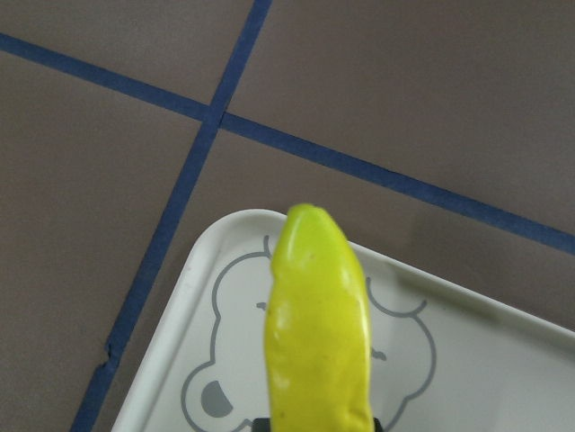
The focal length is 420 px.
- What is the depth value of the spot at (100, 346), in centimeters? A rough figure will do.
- 21 cm.
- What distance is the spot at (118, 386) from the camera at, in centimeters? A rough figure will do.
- 20 cm.
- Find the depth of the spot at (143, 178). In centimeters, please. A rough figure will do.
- 22 cm.
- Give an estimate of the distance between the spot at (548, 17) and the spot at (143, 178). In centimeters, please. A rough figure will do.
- 24 cm.
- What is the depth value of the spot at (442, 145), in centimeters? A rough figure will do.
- 22 cm.
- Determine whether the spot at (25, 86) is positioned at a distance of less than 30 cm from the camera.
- Yes.
